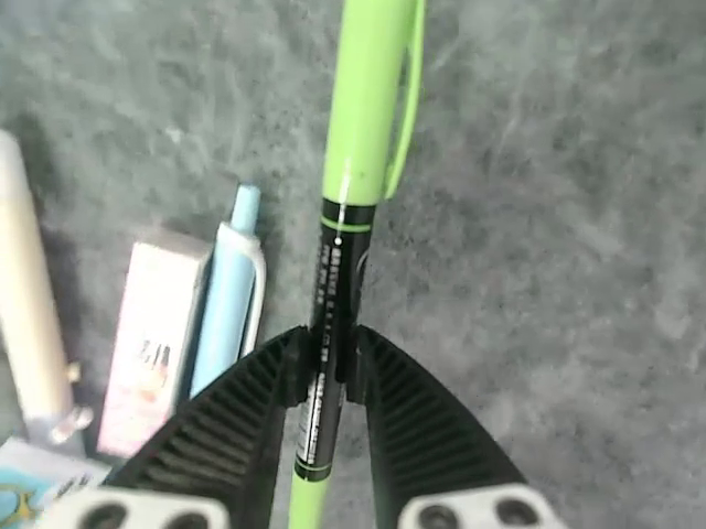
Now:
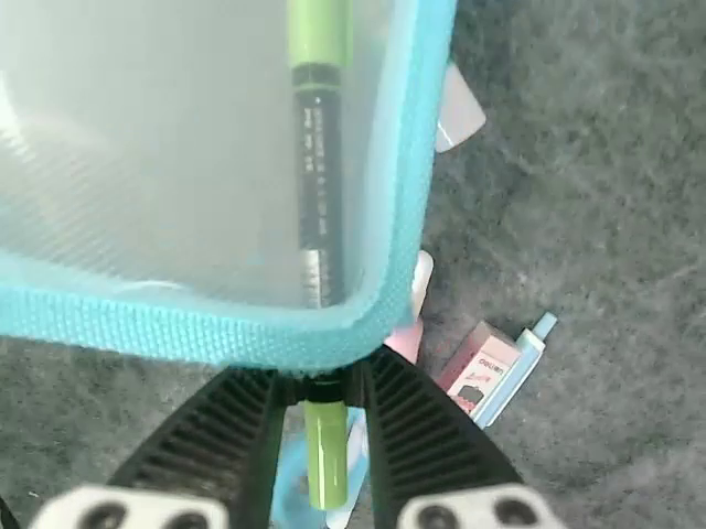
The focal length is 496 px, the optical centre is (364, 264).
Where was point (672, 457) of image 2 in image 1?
[551, 381]
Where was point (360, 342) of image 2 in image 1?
out of view
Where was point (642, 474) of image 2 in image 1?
[513, 416]
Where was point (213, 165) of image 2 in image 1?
out of view
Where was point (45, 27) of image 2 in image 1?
out of view
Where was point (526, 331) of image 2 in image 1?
[223, 227]
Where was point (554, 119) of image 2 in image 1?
out of view
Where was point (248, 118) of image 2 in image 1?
out of view
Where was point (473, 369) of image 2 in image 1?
[133, 305]
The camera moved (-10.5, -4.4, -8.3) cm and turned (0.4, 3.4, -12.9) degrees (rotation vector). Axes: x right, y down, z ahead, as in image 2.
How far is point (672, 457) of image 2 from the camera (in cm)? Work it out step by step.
Match in image 1: (551, 381)
Lens distortion: small
Without the rotation = (551, 381) rotated by (-0.4, -3.4, 12.9) degrees = (488, 417)
Shift in x = 488 - 672 = -184 px
Pixels from centre = 488 - 364 = 124 px
Depth = (focal length × move right - pixels from centre × move ahead) / shift = (496 × (-10.5) - 124 × (-8.3)) / (-184) = (-5208 - (-1029.2)) / (-184) = -4178.8 / (-184) = 22.7 cm
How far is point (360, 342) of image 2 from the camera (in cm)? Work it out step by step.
Match in image 1: out of view, so can't triangulate
Depth ≈ 10.9 cm
